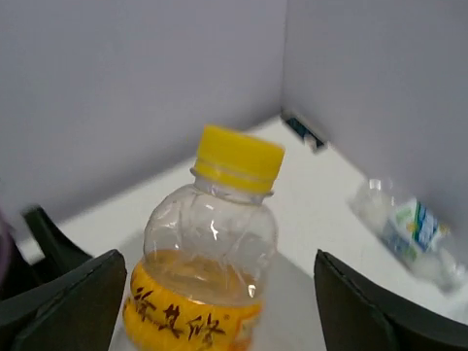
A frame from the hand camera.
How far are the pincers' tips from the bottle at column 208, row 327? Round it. roughly 0.03 meters
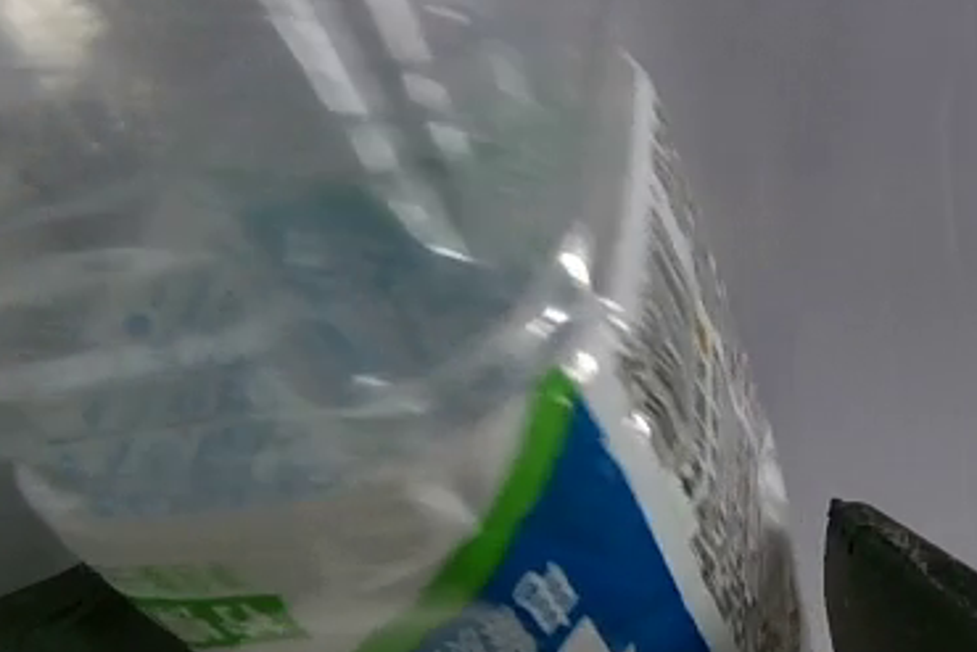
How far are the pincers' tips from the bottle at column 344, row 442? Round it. roughly 0.07 meters
